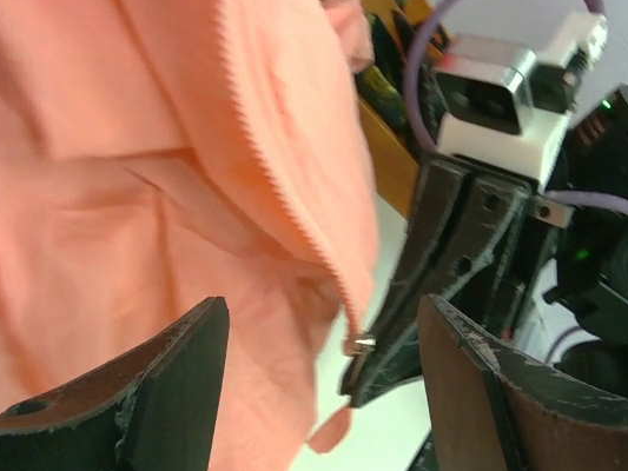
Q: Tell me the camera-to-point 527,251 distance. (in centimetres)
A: 25.3
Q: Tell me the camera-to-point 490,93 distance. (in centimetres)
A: 22.7
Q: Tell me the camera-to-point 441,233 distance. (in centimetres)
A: 24.9
